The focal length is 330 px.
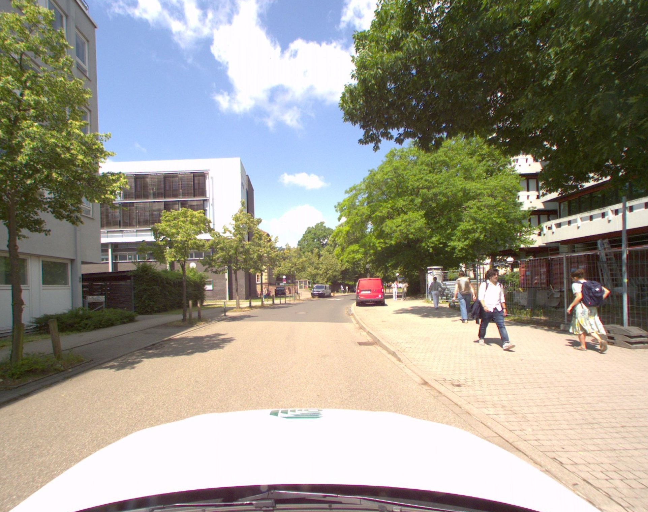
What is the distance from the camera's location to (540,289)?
15.2m

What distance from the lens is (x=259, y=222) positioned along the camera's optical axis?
22968mm

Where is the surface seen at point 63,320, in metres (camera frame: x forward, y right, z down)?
(11.02, -9.66, 2.33)

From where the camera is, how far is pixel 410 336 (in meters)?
8.70

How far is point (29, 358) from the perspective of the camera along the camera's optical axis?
5.53 m

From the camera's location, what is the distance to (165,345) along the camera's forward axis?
880cm

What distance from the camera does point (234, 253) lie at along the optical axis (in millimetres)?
21575

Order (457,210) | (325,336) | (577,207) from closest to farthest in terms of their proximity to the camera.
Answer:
(325,336), (457,210), (577,207)

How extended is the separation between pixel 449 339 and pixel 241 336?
5869 millimetres

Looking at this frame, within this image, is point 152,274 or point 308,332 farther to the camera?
point 152,274

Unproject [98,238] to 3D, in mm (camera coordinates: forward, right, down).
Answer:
(16473, -12105, -922)

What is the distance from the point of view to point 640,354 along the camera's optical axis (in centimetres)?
641

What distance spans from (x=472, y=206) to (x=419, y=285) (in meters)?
16.1

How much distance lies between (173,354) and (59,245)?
10.5 meters

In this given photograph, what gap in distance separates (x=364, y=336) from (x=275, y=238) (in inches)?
736

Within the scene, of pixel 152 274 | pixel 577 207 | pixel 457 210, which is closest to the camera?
pixel 152 274

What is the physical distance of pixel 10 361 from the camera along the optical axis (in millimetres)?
5907

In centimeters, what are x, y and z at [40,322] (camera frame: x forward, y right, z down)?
(1059, -1017, 234)

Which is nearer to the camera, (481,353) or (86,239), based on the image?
(481,353)

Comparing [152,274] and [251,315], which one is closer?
[251,315]

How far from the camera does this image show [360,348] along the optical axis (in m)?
7.86

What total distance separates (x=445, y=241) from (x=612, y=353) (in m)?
24.9

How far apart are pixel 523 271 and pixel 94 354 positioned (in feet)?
83.0
